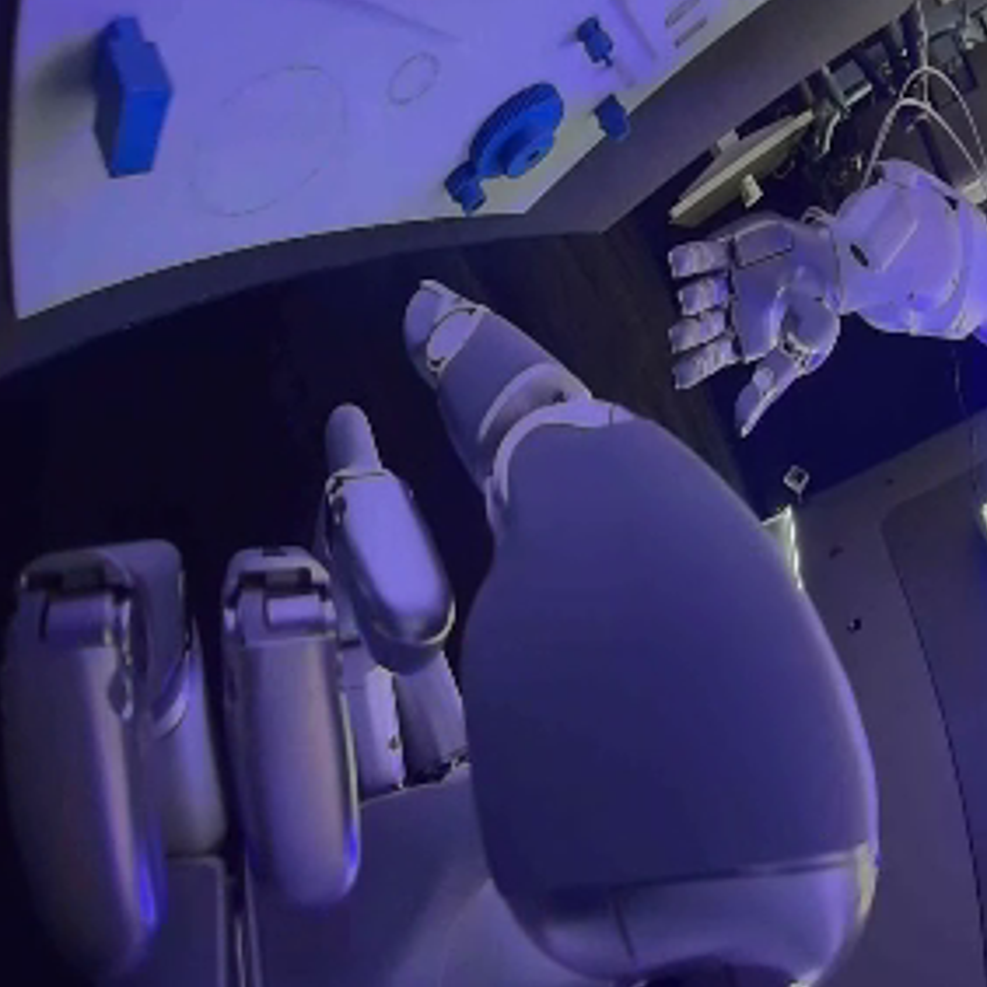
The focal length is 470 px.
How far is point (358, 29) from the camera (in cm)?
12.1
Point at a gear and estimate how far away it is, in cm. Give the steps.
Pixel: (509, 134)
Opposite edges: (478, 174), (557, 94)
Size in pixels = sqrt((557 - 478)**2 + (174 - 94)**2) = 112 px
Real size ~ 5.8 cm
Depth = focal length * real size / size in pixels = 470 * 5.8 / 112 = 24.3 cm
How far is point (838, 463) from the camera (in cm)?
237.4
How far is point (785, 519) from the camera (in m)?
2.523
